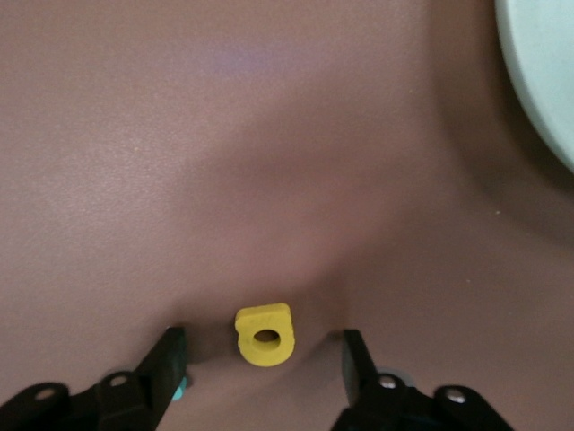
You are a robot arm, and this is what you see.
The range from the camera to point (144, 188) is 14.4 centimeters.
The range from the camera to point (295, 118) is 14.2 centimeters.
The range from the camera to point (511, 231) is 15.2 centimeters.
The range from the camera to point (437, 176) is 14.7 centimeters.
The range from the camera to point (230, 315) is 15.4 centimeters.
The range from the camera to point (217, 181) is 14.5 centimeters.
